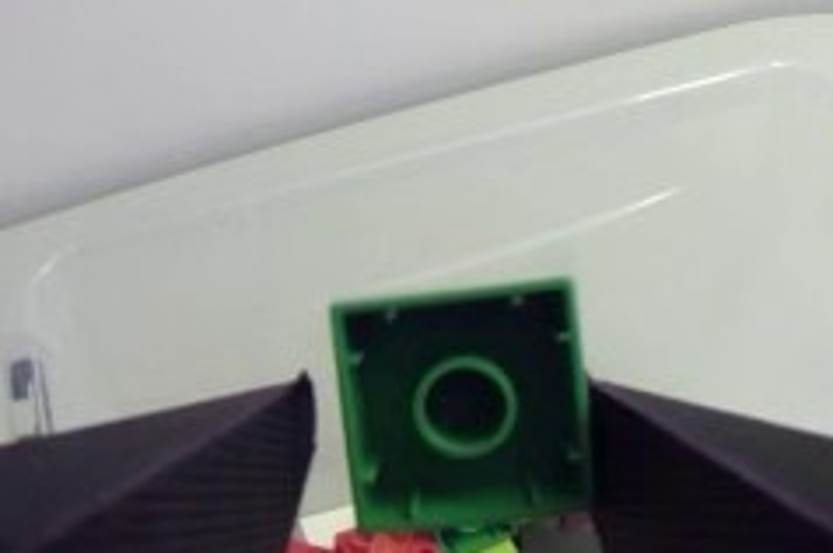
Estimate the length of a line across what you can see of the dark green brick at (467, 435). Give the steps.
True size ≈ 3.0 cm
Opposite edges: (451, 297), (478, 526)
Size in pixels = √((478 − 451)² + (526 − 297)²) = 231 px
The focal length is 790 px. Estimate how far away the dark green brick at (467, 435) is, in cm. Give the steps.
Distance = focal length × true size ÷ size in pixels = 790 × 3.0 ÷ 231 = 10.3 cm
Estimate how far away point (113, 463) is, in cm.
6.2
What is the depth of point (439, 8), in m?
0.525
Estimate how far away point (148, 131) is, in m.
0.469
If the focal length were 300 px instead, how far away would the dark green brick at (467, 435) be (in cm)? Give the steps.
Distance = focal length × true size ÷ size in pixels = 300 × 3.0 ÷ 231 = 3.9 cm
